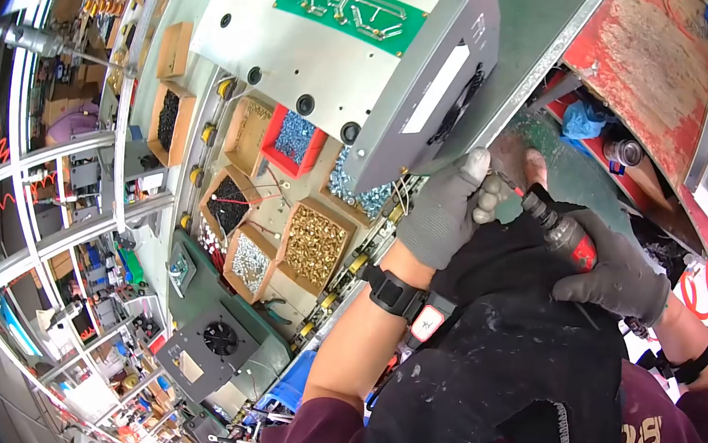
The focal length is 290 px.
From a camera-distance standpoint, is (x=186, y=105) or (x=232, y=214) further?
(x=232, y=214)

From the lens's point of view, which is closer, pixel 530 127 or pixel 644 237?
pixel 644 237

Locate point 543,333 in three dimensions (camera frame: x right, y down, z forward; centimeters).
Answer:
(17.8, 10.9, 21.9)

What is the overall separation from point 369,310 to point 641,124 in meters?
0.532

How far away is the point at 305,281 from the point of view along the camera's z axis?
2.477 feet

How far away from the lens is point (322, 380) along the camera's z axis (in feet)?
0.962

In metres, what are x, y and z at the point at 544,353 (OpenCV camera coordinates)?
(0.151, 0.108, 0.179)

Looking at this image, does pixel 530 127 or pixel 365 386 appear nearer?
pixel 365 386

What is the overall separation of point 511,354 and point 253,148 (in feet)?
2.460

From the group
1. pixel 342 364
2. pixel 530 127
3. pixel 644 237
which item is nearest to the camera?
pixel 342 364

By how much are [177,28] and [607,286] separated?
1.090 meters

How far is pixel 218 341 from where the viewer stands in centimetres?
79.3

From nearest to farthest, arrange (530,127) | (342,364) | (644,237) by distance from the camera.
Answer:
(342,364) < (644,237) < (530,127)

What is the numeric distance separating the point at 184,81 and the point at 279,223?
0.547m

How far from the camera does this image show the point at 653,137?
0.279m

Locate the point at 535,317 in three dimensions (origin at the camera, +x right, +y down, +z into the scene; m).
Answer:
(0.175, 0.095, 0.233)

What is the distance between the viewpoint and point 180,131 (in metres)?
0.717

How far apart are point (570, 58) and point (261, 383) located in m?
1.299

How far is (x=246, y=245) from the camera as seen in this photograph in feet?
2.737

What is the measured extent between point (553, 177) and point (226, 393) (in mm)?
2052

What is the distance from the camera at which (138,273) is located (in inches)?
48.24

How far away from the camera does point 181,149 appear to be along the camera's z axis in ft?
2.510

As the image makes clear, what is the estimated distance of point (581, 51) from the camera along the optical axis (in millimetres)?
299
